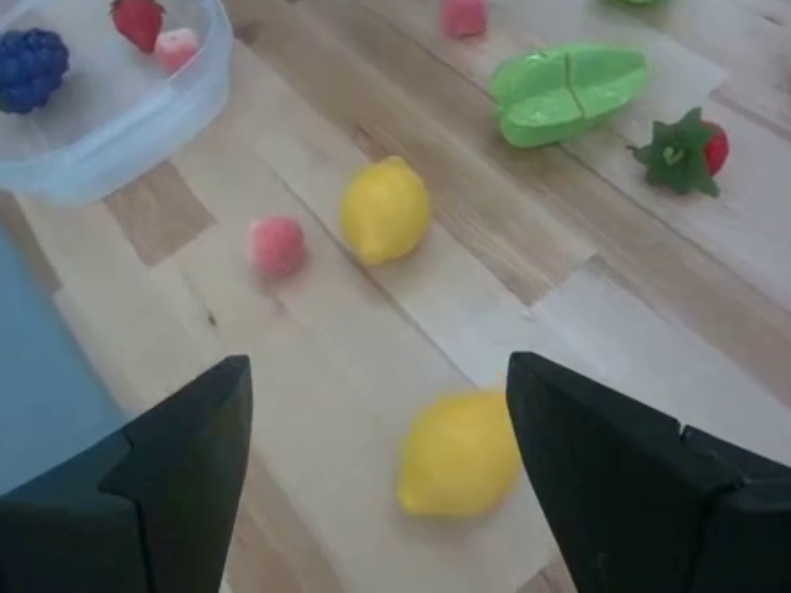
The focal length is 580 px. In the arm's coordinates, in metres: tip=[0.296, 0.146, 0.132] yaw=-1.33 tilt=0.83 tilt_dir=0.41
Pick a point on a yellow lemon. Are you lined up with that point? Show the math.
Yellow lemon: at (462, 456)
Where the gripper would land if lowered vertically: (412, 464)
Gap right in the picture: about 0.018 m
Gap up in the picture: about 0.002 m
Picture right, in the arm's axes = (cos(yaw), sin(yaw)) = (cos(-1.33), sin(-1.33)) = (0.238, -0.971)
Picture up, in the arm's axes = (-sin(yaw), cos(yaw)) = (0.971, 0.238)
Move = gap right * picture right + gap up * picture up = 0.018 * (0.238, -0.971) + 0.002 * (0.971, 0.238) = (0.006, -0.017) m
Goal = tip + move = (0.296, 0.146) + (0.006, -0.017) = (0.302, 0.129) m
Distance to move = sqrt(0.006^2 + (-0.017)^2) = 0.018 m
Lined up (within 0.02 m)? 0.018 < 0.02, so yes
